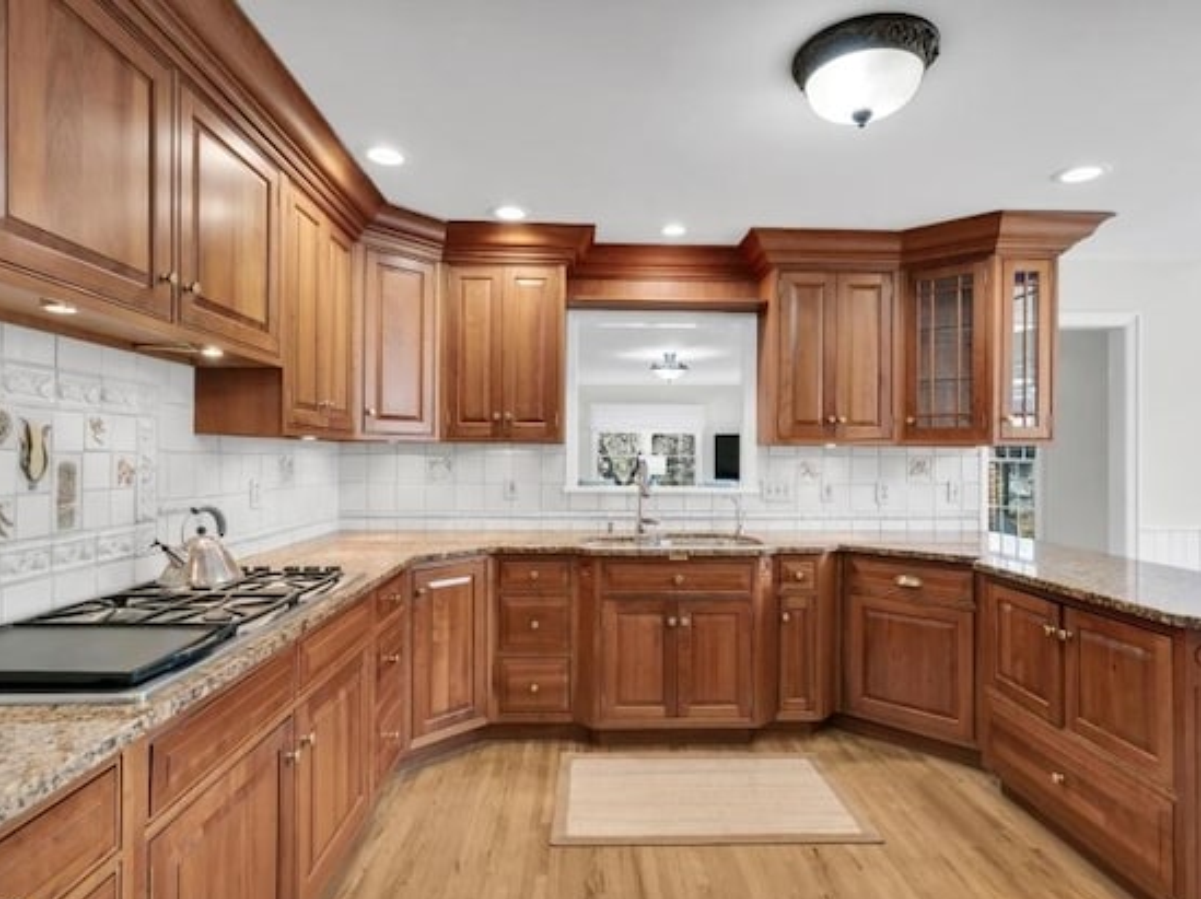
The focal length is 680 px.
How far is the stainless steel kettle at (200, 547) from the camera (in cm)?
194.5
